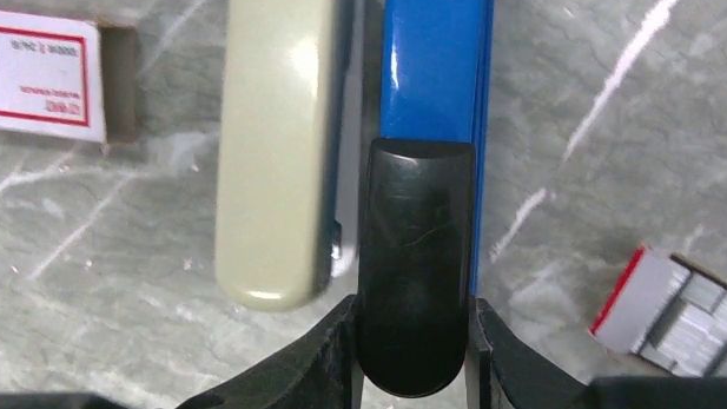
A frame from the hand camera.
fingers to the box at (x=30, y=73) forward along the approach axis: 60 mm.
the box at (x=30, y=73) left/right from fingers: Left 122 mm.
